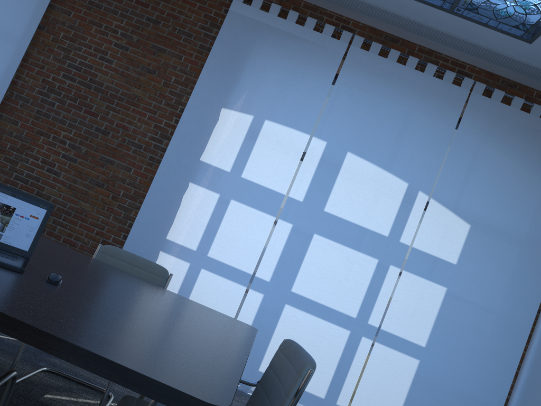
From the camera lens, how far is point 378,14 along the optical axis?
4749mm

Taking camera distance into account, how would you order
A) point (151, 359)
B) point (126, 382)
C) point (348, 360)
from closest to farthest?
point (126, 382)
point (151, 359)
point (348, 360)

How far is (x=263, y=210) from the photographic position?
15.5ft

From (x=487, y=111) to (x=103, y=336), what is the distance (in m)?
4.57

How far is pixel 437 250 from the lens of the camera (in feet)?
15.3

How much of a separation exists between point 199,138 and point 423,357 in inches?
123

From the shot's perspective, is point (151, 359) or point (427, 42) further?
point (427, 42)

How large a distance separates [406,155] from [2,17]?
4.51 meters

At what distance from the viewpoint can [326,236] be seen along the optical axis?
470 cm

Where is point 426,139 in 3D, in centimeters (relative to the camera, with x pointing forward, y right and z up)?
(478, 159, 84)

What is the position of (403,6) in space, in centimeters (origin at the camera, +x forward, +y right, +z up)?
(449, 128, 207)

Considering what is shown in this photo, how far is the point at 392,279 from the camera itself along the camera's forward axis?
183 inches

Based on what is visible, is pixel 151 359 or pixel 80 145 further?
pixel 80 145

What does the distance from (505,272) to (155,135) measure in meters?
3.82

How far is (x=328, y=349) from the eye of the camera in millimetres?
4583

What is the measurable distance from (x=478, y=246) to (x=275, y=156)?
7.30 ft

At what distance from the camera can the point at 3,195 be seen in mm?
2054

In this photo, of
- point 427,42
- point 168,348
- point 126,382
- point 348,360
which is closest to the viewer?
point 126,382

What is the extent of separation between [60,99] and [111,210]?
1.32 meters

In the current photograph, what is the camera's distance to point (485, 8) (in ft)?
13.4

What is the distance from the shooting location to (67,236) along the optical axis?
482 cm

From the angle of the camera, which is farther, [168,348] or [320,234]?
[320,234]

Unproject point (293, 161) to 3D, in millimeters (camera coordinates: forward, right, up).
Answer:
(4783, 235, 615)
